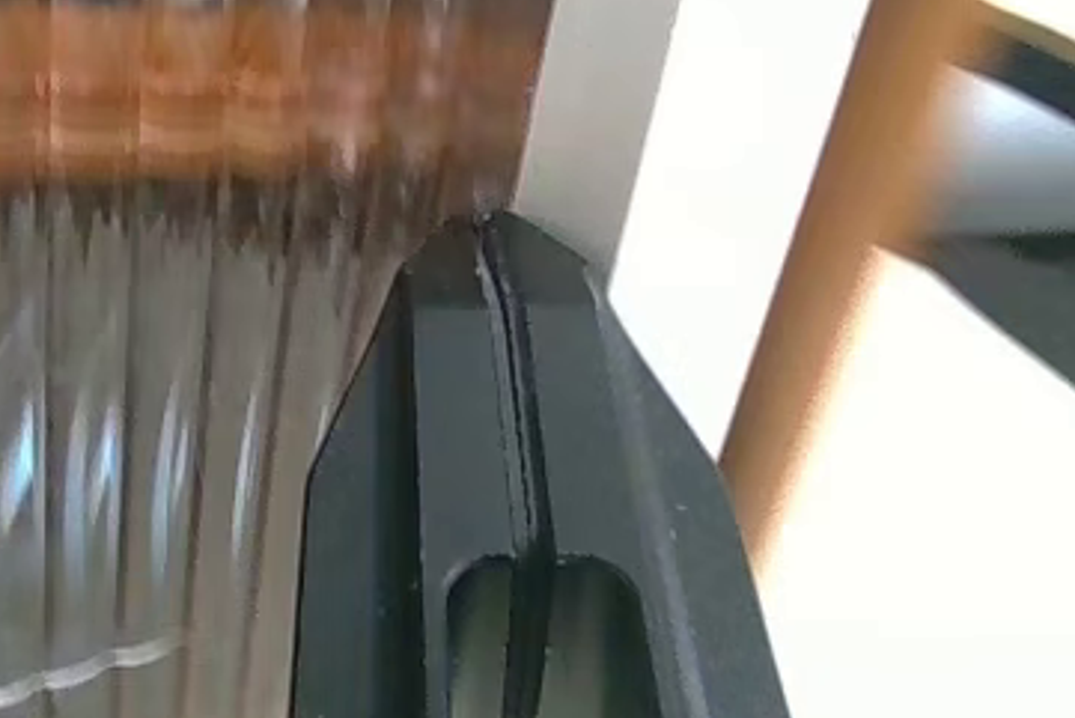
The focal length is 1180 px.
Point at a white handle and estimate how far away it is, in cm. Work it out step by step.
Position in the image: (686, 147)
Endpoints: (530, 115), (801, 205)
Size in pixels = sqrt((801 - 530)^2 + (205 - 115)^2) = 286 px
Physical size ≈ 2.3 cm
Distance from the camera = focal length * physical size / size in pixels = 1180 * 2.3 / 286 = 9.5 cm
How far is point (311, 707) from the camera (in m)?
0.071
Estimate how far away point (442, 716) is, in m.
0.073
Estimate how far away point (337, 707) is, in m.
0.071
